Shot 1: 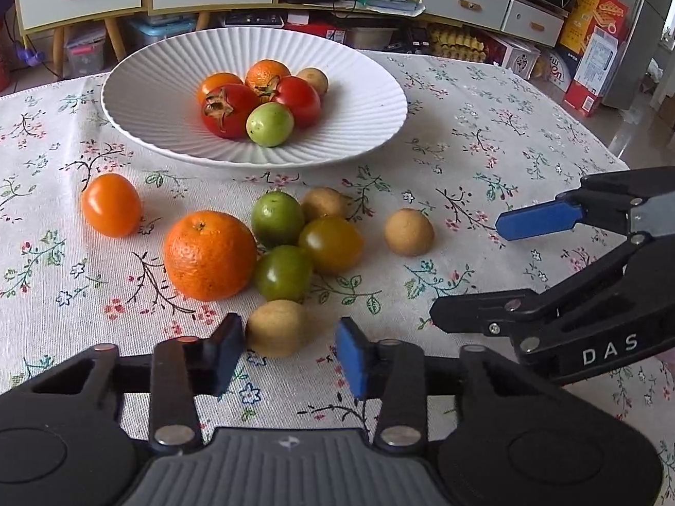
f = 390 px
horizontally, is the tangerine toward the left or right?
left
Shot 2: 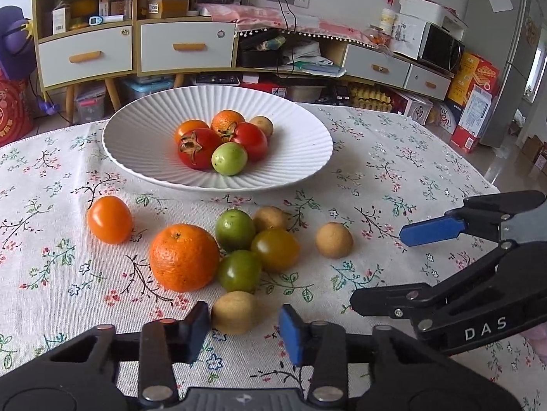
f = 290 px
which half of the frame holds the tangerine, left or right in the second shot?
left
